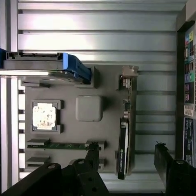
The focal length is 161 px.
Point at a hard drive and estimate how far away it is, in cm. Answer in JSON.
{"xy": [41, 65], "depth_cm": 16.4}
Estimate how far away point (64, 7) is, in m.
0.313
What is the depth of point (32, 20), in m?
0.315
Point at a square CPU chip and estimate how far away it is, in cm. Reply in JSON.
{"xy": [44, 116], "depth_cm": 29.9}
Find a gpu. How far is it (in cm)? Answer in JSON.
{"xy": [125, 134], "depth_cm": 24.0}
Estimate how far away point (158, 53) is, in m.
0.315
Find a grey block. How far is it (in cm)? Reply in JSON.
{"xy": [88, 107], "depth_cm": 17.4}
